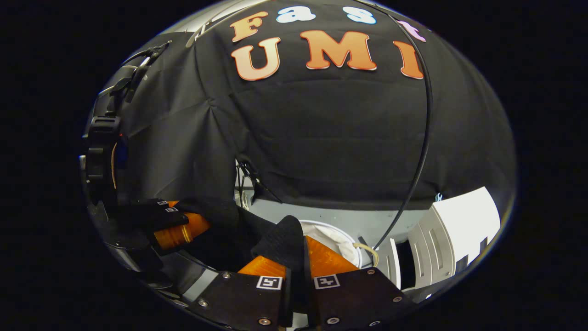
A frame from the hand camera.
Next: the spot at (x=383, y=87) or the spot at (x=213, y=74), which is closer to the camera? The spot at (x=383, y=87)
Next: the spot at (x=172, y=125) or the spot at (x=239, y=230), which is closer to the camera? The spot at (x=239, y=230)
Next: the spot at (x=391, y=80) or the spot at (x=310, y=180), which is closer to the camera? The spot at (x=391, y=80)
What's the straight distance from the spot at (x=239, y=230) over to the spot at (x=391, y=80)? Approx. 961 mm
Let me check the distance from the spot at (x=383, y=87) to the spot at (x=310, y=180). Approx. 899 mm
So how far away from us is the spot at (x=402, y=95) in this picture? Approx. 557 mm
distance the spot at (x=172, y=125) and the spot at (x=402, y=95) Approx. 1377 mm
